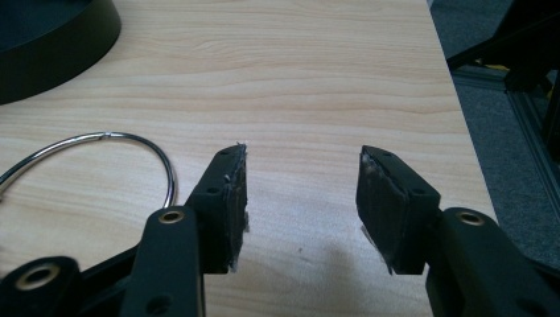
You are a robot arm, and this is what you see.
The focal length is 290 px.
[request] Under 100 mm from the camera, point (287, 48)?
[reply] No
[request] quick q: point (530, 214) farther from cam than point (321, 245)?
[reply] Yes
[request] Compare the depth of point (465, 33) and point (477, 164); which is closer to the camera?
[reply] Point (477, 164)
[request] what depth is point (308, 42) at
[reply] 214 mm
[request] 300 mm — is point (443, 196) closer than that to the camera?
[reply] Yes
